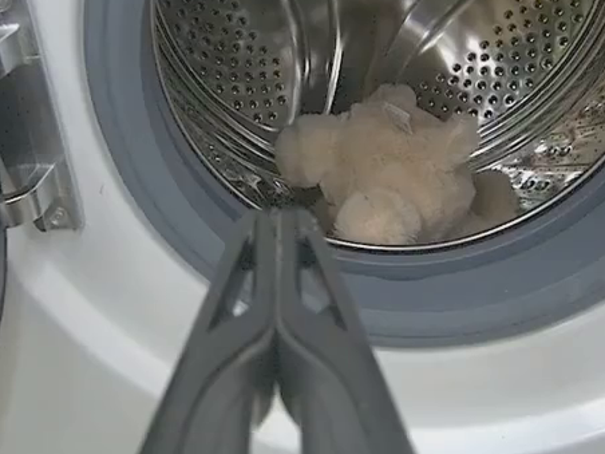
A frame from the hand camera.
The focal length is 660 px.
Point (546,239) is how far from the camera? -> 43.0 cm.
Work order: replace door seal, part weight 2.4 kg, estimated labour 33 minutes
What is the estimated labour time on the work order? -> 33 minutes
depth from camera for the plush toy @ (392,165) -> 54.1 cm.
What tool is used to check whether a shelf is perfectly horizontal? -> A spirit level
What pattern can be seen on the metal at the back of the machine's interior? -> The shiny metal is dotted with many small round holes.
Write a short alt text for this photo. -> A gripper points toward a pale, fluffy plush toy lying inside the metal drum of a front-loading washing machine.
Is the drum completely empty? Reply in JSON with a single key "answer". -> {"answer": "no"}
